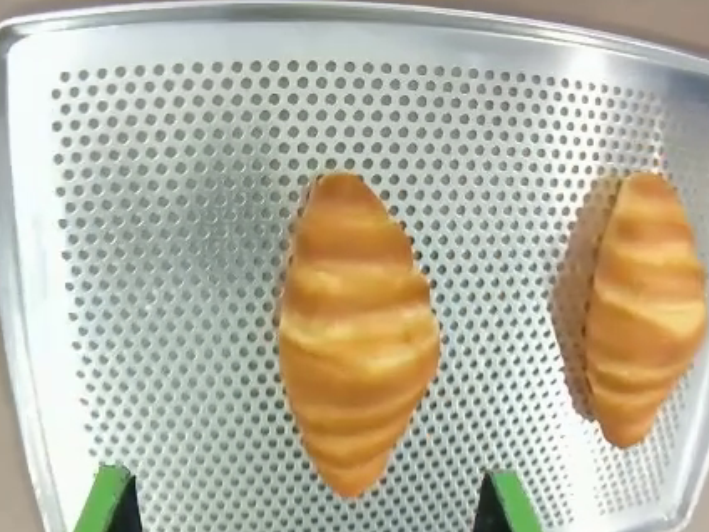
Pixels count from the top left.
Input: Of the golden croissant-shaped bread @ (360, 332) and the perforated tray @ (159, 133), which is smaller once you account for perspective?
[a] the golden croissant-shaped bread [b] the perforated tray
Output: a
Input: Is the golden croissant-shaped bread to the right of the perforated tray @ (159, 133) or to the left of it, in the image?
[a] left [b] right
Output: b
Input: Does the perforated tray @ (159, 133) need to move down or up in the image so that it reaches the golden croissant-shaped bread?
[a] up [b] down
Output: b
